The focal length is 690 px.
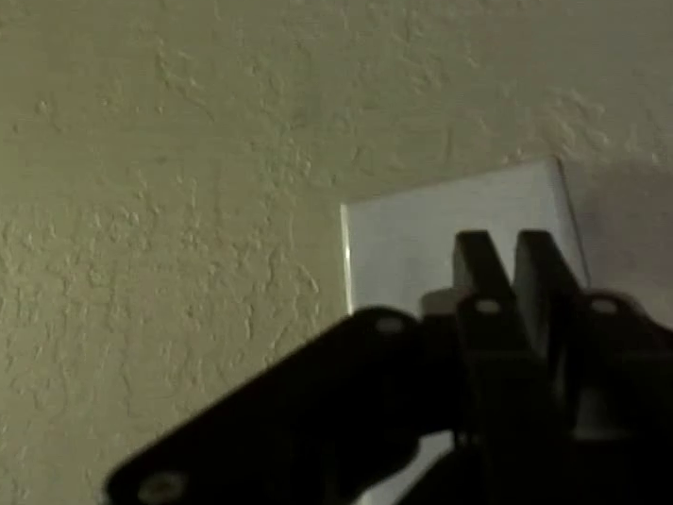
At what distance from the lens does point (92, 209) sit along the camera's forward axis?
31.0 centimetres

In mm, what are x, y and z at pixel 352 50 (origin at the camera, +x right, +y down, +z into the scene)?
(7, -84, 285)

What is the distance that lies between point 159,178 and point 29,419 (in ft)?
0.355

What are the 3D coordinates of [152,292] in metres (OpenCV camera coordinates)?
(-0.073, 0.016, 0.283)

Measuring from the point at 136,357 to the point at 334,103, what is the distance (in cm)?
12.6

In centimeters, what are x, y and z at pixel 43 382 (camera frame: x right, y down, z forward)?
(-11.6, 5.2, 28.8)

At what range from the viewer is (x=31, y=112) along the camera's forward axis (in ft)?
1.135

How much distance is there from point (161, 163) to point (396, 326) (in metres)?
0.209

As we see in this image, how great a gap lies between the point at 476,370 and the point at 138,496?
4.8cm

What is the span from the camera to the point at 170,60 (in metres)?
0.323

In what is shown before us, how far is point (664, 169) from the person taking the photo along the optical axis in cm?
22.1

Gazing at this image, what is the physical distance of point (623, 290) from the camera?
0.214 metres

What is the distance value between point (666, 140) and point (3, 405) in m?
0.272

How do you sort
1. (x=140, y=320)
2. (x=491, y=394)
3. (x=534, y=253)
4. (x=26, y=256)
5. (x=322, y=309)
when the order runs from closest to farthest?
(x=491, y=394)
(x=534, y=253)
(x=322, y=309)
(x=140, y=320)
(x=26, y=256)

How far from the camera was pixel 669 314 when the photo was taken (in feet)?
0.678

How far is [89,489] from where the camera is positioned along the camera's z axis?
0.264 meters

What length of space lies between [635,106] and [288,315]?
0.144 metres

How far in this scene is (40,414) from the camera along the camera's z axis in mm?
283

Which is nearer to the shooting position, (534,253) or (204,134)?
(534,253)

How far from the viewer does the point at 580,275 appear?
220mm

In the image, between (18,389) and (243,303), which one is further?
(18,389)

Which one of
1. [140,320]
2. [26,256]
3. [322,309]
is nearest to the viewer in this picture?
[322,309]

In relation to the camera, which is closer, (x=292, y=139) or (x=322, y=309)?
(x=322, y=309)
